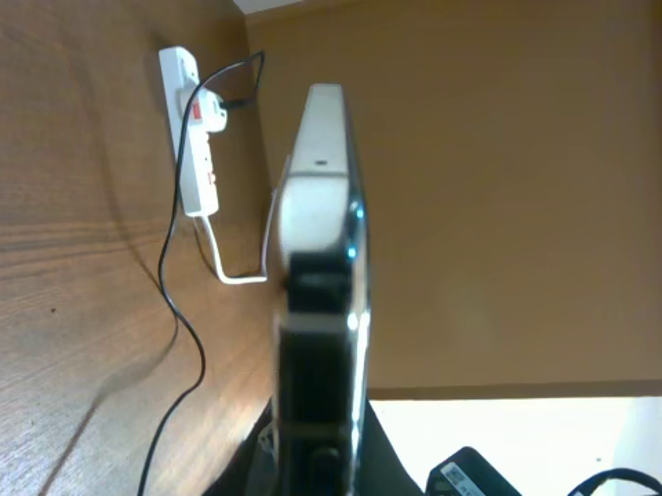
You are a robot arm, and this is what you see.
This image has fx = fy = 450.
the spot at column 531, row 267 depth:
0.823 m
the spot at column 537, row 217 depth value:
0.817 m
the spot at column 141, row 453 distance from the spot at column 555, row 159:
0.785 m
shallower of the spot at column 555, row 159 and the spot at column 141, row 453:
The spot at column 141, row 453
